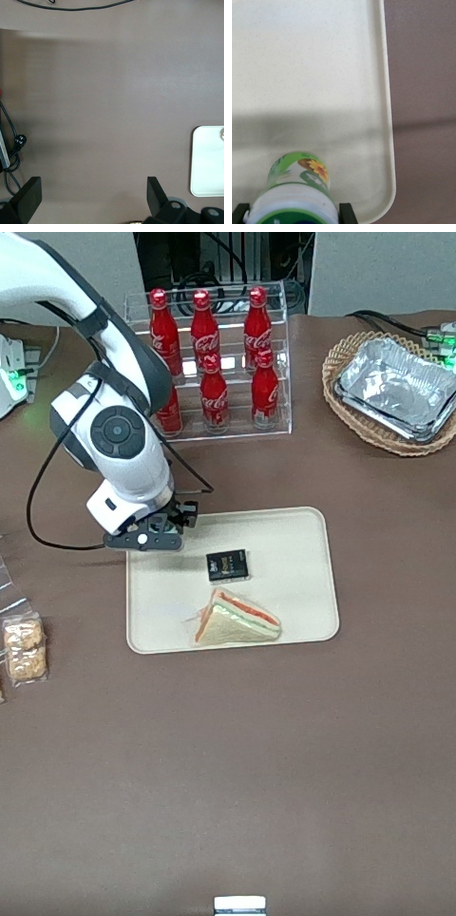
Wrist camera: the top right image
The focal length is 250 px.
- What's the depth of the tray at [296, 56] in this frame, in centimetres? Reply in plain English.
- The tray at [296, 56] sits 19.7 centimetres from the camera.
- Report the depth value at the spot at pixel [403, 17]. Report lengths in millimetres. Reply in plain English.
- Relative to the camera, the spot at pixel [403, 17] sits at a depth of 205 millimetres.
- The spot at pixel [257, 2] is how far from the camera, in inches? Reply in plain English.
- The camera sees the spot at pixel [257, 2] at a depth of 7.4 inches.
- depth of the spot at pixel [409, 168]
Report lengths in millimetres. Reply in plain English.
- Looking through the camera, the spot at pixel [409, 168] is about 228 millimetres away.
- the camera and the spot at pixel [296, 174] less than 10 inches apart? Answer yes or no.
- yes
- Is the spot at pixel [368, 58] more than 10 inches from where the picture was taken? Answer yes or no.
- no
